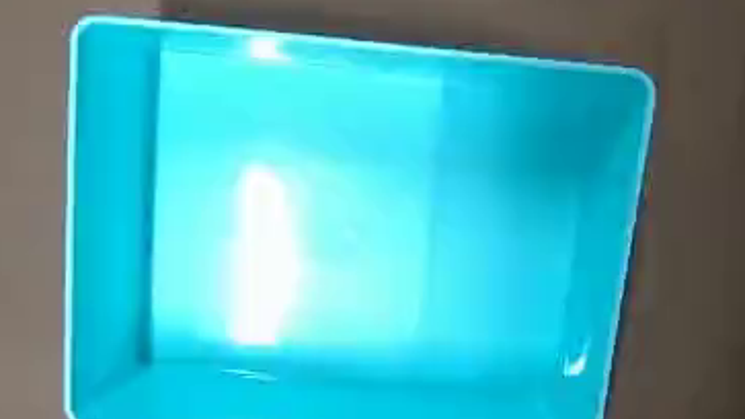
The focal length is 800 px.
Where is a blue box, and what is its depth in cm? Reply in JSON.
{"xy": [349, 249], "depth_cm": 54.6}
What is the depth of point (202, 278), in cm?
55.4
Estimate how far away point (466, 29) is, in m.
0.51
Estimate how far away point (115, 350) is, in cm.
52.8
